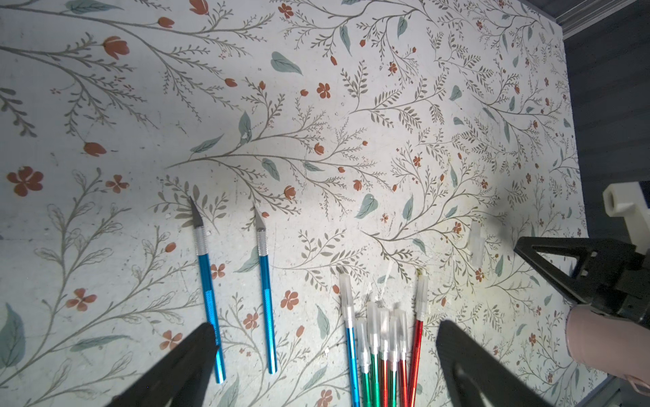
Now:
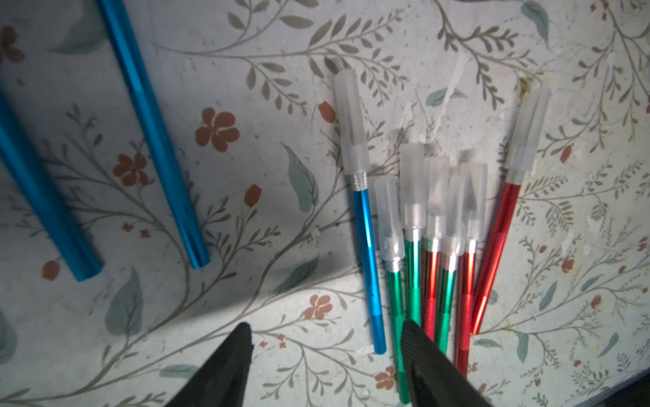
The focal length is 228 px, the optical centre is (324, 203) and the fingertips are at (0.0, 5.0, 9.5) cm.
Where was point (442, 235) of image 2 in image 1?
[388, 350]
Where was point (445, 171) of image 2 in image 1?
[387, 314]
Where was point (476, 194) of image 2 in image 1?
[402, 326]
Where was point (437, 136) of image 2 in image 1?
[383, 297]
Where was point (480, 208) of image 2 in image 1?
[405, 334]
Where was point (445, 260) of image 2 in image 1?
[391, 365]
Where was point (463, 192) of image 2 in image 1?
[396, 325]
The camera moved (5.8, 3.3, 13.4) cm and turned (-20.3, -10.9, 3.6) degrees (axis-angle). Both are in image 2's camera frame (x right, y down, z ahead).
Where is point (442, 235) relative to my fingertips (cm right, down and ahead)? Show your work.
Same point in image 1: (388, 350)
Lens distortion: small, but non-square pixels can throw off triangulation
Depth by eye ≈ 12.1 cm
Right of the camera = (x - centre x) × depth / focal length = (442 - 324) × 12.1 / 228 = 6.3 cm
Down from the camera = (y - centre y) × depth / focal length = (235 - 203) × 12.1 / 228 = 1.7 cm
From the fingertips = (right, down, depth) - fingertips = (6.3, 1.7, 12.1) - (0.0, 5.0, 9.5) = (6.3, -3.3, 2.6) cm
If I closed now, would that point be between the fingertips? no
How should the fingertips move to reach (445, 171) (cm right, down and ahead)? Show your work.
Same point in image 1: (387, 314)
Lens distortion: small, but non-square pixels can throw off triangulation
Depth by eye ≈ 11.6 cm
Right of the camera = (x - centre x) × depth / focal length = (445 - 324) × 11.6 / 228 = 6.2 cm
Down from the camera = (y - centre y) × depth / focal length = (171 - 203) × 11.6 / 228 = -1.6 cm
From the fingertips = (right, down, depth) - fingertips = (6.2, -1.6, 11.6) - (0.0, 5.0, 9.5) = (6.2, -6.6, 2.1) cm
If I closed now, would that point be between the fingertips? no
